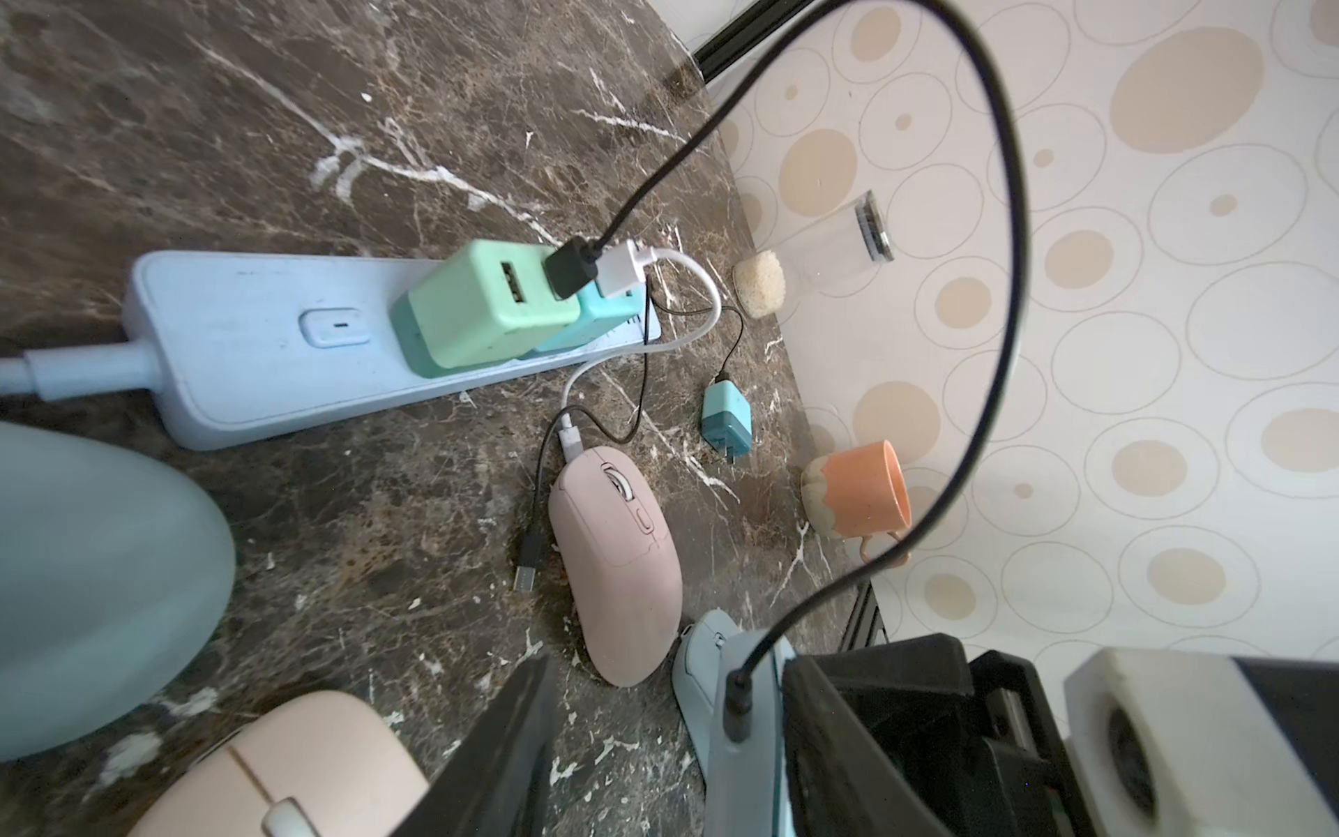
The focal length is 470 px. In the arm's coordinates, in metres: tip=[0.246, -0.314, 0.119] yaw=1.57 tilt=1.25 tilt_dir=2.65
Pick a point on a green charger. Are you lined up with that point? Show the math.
Green charger: pixel (485, 312)
Spot straight below the gripper: (384, 692)
Error right in the picture ≈ -0.035 m (measured in the arm's xy plane; from this camera angle, the point appears right of the landing spot)
Error up in the picture ≈ 0.087 m
Picture right, in the arm's axes = (cos(yaw), sin(yaw)) = (cos(1.57), sin(1.57)) = (0.001, 1.000)
Picture up, in the arm's axes = (-sin(yaw), cos(yaw)) = (-1.000, 0.001)
Move = error right · picture right + error up · picture up = -0.035 · (0.001, 1.000) + 0.087 · (-1.000, 0.001) = (-0.087, -0.035) m
New position = tip + move = (0.246, -0.314) + (-0.087, -0.035) = (0.159, -0.349) m
Length of the move = √((-0.087)² + (-0.035)²) = 0.094 m
Lined up (within 0.02 m)? 0.094 ≥ 0.02, so no
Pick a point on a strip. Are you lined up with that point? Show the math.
Strip: pixel (239, 348)
Spot straight below the gripper: (384, 692)
Error right in the picture ≈ -0.073 m
Error up in the picture ≈ 0.071 m
Picture right, in the arm's axes = (cos(yaw), sin(yaw)) = (cos(1.57), sin(1.57)) = (0.001, 1.000)
Picture up, in the arm's axes = (-sin(yaw), cos(yaw)) = (-1.000, 0.001)
Move = error right · picture right + error up · picture up = -0.073 · (0.001, 1.000) + 0.071 · (-1.000, 0.001) = (-0.071, -0.073) m
New position = tip + move = (0.246, -0.314) + (-0.071, -0.073) = (0.175, -0.387) m
Length of the move = √((-0.071)² + (-0.073)²) = 0.102 m
Lined up (within 0.02 m)? 0.102 ≥ 0.02, so no
